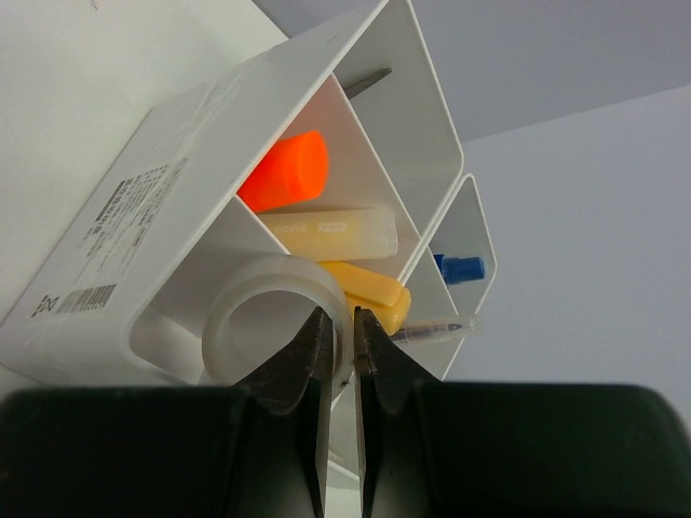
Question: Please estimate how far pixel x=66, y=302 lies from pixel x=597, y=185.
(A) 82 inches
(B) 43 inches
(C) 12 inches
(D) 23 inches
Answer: D

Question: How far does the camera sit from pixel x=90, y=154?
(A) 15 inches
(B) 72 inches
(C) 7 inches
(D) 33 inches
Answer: C

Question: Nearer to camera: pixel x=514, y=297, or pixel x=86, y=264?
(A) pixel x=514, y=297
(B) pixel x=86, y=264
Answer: B

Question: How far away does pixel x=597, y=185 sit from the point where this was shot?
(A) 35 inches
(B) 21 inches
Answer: B

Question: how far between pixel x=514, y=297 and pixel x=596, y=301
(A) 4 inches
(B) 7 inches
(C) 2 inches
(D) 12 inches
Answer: A

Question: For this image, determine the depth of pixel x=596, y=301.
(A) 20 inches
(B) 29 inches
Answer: A

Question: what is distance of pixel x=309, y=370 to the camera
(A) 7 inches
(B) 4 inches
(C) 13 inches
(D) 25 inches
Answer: B

